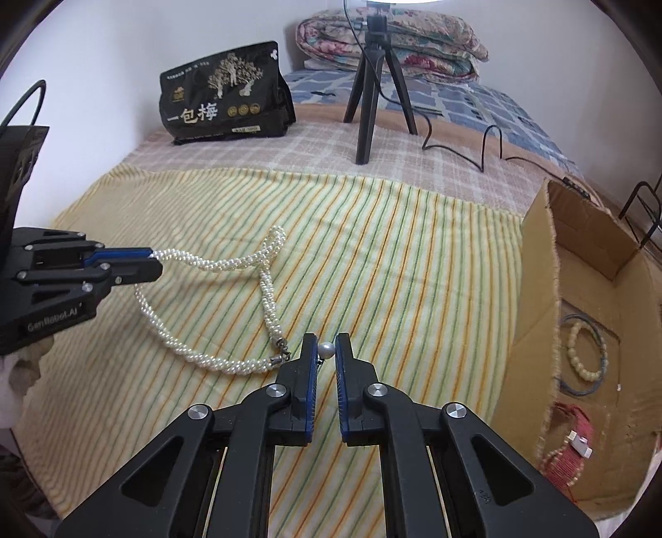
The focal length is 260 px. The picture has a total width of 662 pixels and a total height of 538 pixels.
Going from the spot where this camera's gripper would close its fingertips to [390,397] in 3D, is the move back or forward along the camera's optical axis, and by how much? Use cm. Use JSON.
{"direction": "back", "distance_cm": 5.7}

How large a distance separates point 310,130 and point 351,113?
3.11 inches

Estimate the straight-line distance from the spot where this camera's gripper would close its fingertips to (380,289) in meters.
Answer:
0.063

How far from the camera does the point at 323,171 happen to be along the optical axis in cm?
26.3

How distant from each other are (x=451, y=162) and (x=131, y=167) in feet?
1.640

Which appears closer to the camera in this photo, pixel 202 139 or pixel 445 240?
pixel 445 240

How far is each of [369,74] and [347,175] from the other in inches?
5.38

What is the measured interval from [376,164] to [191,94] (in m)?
0.327

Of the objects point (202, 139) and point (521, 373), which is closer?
point (521, 373)

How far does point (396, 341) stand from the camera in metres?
0.150

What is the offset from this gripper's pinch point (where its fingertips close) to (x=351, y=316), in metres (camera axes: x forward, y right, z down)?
(0.033, 0.015, -0.010)

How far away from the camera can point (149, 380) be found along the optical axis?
137mm

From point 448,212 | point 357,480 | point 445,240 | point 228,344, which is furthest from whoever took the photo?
point 448,212

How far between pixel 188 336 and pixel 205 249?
0.265ft

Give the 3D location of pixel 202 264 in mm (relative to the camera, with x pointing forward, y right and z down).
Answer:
(181, -96, -8)

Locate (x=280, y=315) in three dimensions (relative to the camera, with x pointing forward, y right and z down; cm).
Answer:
(16.5, -3.0, 2.7)

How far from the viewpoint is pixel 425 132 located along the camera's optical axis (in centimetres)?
33.6

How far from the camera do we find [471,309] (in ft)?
0.521

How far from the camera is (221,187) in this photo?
0.838 ft

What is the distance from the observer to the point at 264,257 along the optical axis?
0.622 feet

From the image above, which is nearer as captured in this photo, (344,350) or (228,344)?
(344,350)

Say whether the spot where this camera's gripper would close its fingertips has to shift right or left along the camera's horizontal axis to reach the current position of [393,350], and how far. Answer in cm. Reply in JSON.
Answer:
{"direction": "right", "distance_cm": 4.0}

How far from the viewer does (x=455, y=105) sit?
0.516 m

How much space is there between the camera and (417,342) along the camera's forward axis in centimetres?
14.9

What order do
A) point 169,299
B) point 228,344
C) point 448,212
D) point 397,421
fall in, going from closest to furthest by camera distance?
point 397,421
point 228,344
point 169,299
point 448,212

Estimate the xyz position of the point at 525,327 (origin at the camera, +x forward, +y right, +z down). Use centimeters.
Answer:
(12.7, 13.1, 3.4)

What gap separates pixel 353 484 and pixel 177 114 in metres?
0.516
